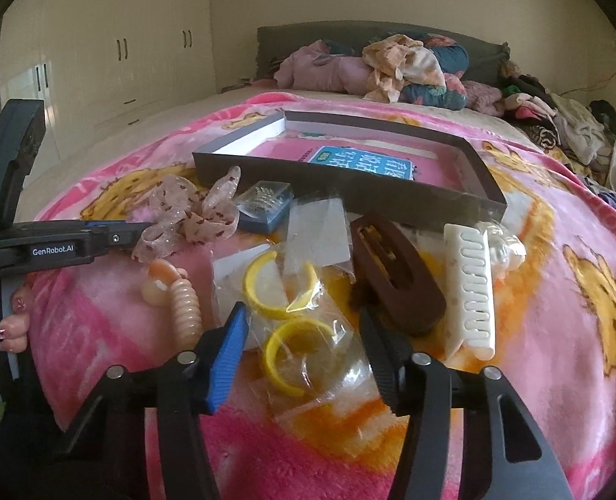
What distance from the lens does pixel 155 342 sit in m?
0.120

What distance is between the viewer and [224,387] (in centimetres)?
7.4

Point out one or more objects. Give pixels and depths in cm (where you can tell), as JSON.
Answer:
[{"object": "small clear case", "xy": [264, 205]}, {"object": "dark open box", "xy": [478, 171], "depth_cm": 23.2}, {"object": "sheer floral scrunchie", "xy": [191, 213], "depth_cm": 17.2}, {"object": "peach spiral hair tie", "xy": [182, 301]}]

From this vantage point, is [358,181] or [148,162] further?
[148,162]

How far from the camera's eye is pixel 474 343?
0.302 ft

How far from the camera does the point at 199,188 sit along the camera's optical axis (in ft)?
0.823

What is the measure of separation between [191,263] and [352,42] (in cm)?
212.4

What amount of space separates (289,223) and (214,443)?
14.2cm

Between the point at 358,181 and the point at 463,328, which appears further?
the point at 358,181

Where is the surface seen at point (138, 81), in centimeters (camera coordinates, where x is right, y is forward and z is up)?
(-151.4, 151.0, 149.9)

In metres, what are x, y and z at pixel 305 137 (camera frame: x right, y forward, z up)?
(-0.004, 0.374, 0.178)

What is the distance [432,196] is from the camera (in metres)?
0.171

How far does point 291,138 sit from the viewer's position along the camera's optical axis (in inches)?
14.63

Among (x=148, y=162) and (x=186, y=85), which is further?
(x=186, y=85)

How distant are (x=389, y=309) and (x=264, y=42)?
8.331 feet

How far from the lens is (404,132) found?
0.340 m

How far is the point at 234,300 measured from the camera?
133 mm

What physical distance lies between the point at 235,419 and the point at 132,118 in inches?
98.83
